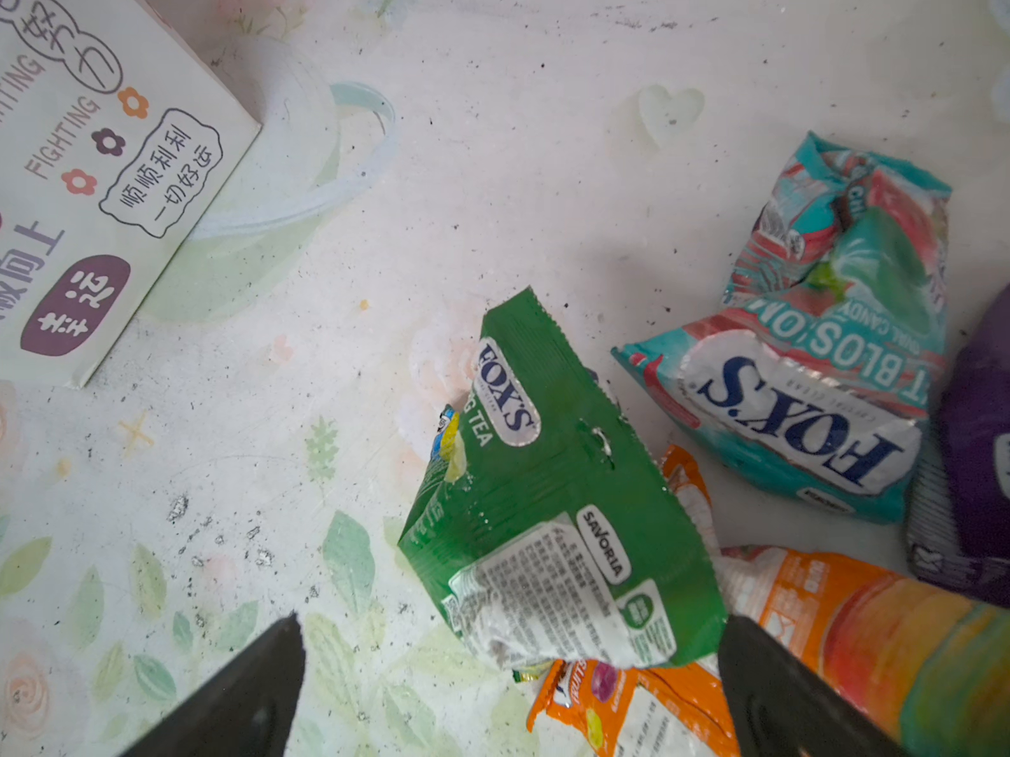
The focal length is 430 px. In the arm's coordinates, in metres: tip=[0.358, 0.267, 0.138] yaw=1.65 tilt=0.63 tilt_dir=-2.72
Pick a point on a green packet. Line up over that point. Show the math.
Green packet: pixel (551, 543)
Where the gripper would land: (530, 600)
Gap right in the picture ~ 0.006 m
Gap up in the picture ~ 0.015 m
Picture right, in the arm's axes = (cos(yaw), sin(yaw)) = (cos(1.65), sin(1.65)) = (-0.079, 0.997)
Picture up, in the arm's axes = (-sin(yaw), cos(yaw)) = (-0.997, -0.079)
Move = gap right * picture right + gap up * picture up = 0.006 * (-0.079, 0.997) + 0.015 * (-0.997, -0.079) = (-0.015, 0.005) m
New position = tip + move = (0.358, 0.267) + (-0.015, 0.005) = (0.343, 0.272) m
Distance to move = sqrt((-0.015)**2 + 0.005**2) = 0.016 m
Lined up to begin with (within 0.02 m)? 0.016 < 0.02, so yes
